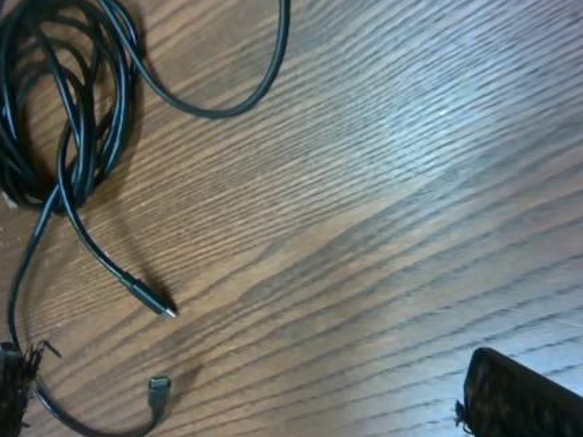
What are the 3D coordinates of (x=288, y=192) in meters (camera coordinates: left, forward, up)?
(0.002, 0.206, 0.012)

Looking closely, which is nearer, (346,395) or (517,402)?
(517,402)

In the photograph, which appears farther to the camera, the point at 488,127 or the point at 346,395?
the point at 346,395

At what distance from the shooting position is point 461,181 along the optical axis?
0.588 ft

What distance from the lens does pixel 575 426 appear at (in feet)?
0.223

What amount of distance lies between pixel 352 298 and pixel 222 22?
0.144 metres

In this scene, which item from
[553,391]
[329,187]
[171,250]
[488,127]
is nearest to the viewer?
[553,391]

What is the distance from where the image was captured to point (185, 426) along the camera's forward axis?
0.248m

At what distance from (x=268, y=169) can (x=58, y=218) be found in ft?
0.487

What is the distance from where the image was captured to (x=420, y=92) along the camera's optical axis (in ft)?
0.590

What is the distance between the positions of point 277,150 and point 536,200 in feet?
0.350

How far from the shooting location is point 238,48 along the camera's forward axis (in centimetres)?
20.5

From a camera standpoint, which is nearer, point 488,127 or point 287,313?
point 488,127

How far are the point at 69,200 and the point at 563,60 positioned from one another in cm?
23.7

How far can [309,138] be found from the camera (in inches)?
7.84

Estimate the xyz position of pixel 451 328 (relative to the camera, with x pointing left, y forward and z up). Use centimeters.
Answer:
(-6.6, 18.9, -4.5)

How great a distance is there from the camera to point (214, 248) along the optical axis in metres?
0.225

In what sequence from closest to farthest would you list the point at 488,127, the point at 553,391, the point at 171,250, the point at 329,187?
the point at 553,391 → the point at 488,127 → the point at 329,187 → the point at 171,250

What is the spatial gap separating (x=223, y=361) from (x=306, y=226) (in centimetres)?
8.8

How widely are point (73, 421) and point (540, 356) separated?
27.7cm

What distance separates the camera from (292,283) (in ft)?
0.695

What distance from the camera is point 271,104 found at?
20.3 cm

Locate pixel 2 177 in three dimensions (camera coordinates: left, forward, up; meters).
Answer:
(0.182, 0.259, 0.025)
